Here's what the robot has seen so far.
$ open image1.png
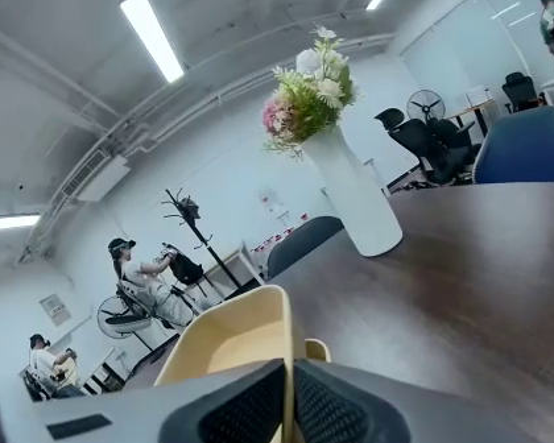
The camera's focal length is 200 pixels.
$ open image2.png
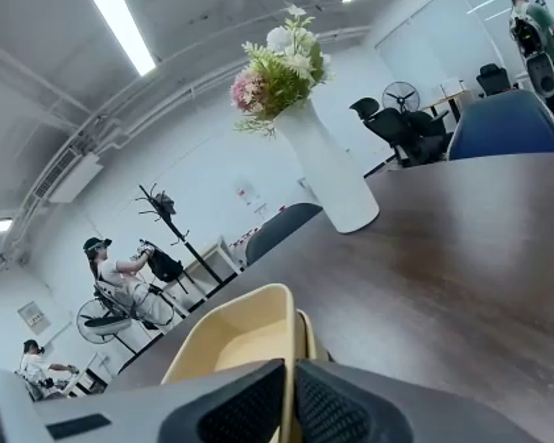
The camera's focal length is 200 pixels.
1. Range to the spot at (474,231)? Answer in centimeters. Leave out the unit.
16
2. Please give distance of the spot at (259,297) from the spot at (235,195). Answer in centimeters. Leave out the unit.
310
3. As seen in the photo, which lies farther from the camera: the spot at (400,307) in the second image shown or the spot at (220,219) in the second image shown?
spot at (220,219) in the second image shown
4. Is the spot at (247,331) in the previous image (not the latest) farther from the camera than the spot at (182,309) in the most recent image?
Nope
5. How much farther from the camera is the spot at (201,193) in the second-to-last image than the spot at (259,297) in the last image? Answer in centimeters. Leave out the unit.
301
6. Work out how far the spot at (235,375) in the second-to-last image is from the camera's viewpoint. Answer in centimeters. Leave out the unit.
8
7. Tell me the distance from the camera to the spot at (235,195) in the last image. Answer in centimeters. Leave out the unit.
315
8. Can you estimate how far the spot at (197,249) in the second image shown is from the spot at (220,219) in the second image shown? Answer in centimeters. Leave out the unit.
61
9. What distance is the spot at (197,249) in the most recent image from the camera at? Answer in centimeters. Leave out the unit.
305
